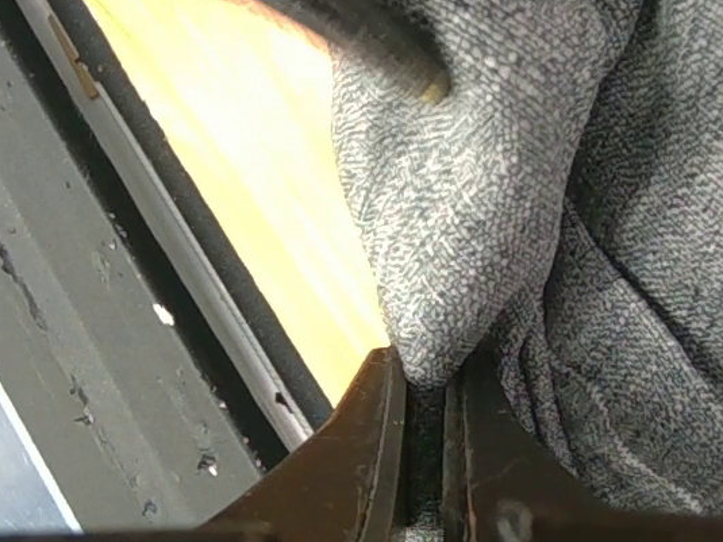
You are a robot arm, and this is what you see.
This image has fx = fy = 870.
1. From where the camera stands, is point column 264, row 508 or point column 84, row 407 closer? Tell me briefly.
Point column 264, row 508 sits closer.
2. How far away from the viewer does point column 575, row 299 sit? Tell me briefly.
0.137 m from the camera.
3. Which object lies further away from the lens, point column 533, row 338 or point column 289, row 92? Tell me briefly.
It would be point column 289, row 92.
4. If I drew a straight line from point column 533, row 338 to point column 12, row 2, how long would it be? Tell me briefly.
approx 0.200 m
5. Quick one: depth of point column 392, row 461? Tell me briefly.
It's 0.096 m away.
6. Point column 12, row 2 — depth? Tell me briefly.
Close to 0.261 m.
